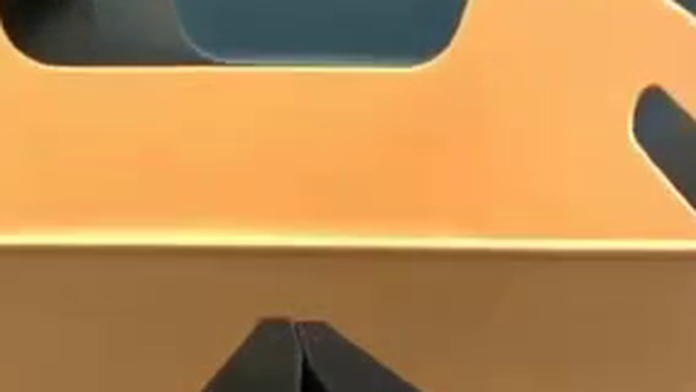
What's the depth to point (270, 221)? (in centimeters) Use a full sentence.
Point (270, 221) appears at a camera distance of 34.6 centimeters.

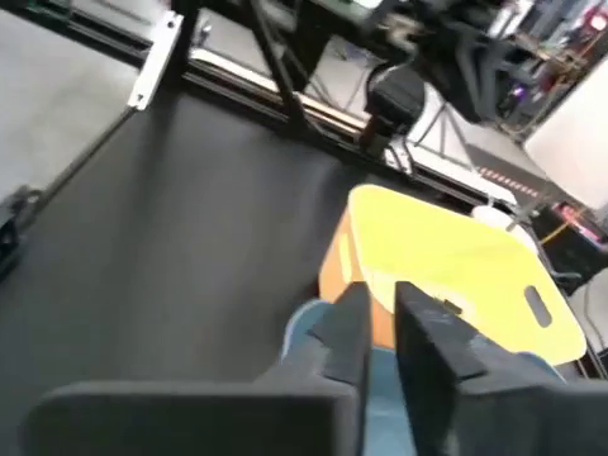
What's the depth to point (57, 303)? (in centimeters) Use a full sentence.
Point (57, 303) appears at a camera distance of 36.4 centimeters.

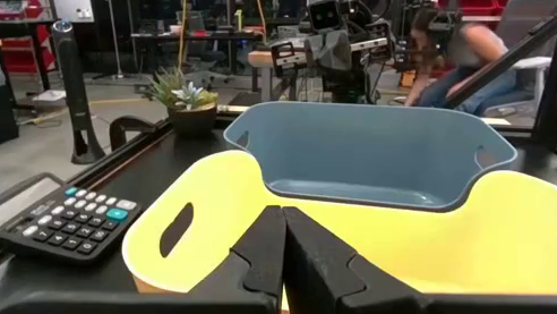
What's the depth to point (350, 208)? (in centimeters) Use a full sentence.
Point (350, 208) appears at a camera distance of 34.4 centimeters.

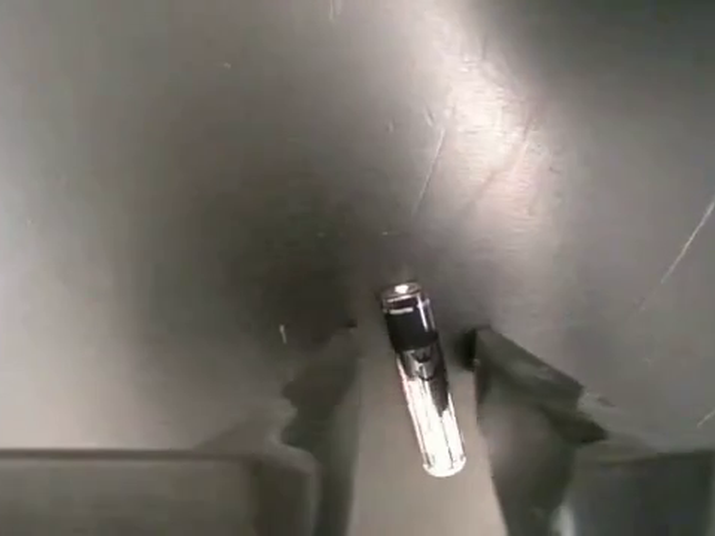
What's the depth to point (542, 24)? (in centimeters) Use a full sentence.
Point (542, 24) appears at a camera distance of 8.9 centimeters.

